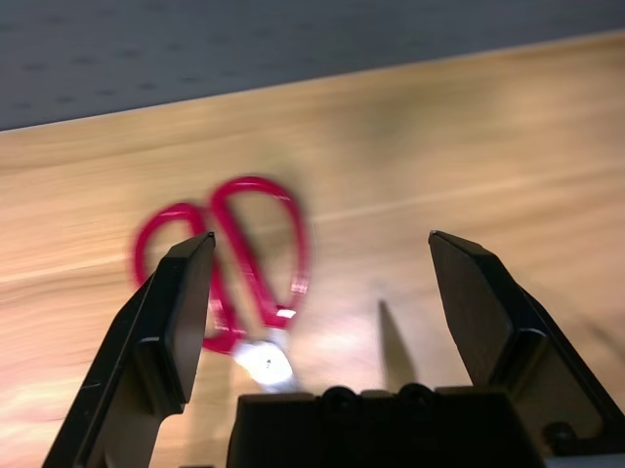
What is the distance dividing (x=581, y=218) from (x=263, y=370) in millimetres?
177

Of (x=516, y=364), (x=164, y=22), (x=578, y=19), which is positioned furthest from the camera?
(x=578, y=19)

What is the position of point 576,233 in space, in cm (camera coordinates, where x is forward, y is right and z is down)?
(19.2, 13.4, -0.2)

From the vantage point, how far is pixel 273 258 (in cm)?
20.0

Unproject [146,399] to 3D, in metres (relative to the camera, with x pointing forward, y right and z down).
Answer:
(0.079, -0.034, 0.033)

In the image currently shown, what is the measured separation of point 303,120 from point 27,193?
167 millimetres

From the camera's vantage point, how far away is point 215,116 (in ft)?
0.759

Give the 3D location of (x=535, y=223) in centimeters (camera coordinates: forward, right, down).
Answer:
(19.6, 11.5, -0.7)

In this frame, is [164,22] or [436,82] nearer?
[164,22]

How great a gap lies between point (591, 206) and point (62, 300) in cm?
28.0

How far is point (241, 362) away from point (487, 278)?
12.7 centimetres

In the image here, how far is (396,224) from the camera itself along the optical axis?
20.1cm

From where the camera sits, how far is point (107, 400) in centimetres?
6.3

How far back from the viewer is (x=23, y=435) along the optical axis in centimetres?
17.8

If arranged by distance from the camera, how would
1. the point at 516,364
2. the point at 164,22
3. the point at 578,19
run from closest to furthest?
the point at 516,364 < the point at 164,22 < the point at 578,19

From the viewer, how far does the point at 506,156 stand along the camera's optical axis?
21.1 cm

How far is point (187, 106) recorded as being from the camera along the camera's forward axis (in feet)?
0.767

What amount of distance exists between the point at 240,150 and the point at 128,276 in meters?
0.093

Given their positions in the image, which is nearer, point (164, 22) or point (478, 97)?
point (164, 22)

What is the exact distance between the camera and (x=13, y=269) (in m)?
0.208

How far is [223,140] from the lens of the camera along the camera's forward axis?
22.7 cm

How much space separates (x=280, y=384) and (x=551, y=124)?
8.08 inches

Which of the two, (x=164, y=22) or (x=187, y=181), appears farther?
(x=187, y=181)
